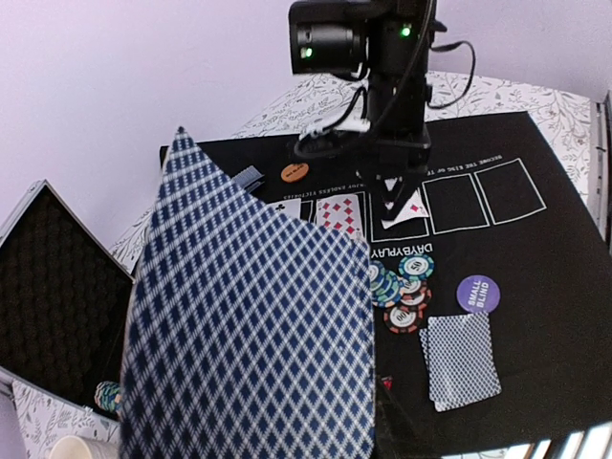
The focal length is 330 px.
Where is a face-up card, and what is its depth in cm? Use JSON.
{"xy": [338, 212], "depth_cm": 43.3}
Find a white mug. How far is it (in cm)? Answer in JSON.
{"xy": [71, 447], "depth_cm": 22.8}
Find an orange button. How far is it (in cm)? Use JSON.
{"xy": [294, 172], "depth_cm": 53.8}
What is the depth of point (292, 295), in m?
0.073
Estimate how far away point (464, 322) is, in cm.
27.9
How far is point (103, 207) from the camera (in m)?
0.557
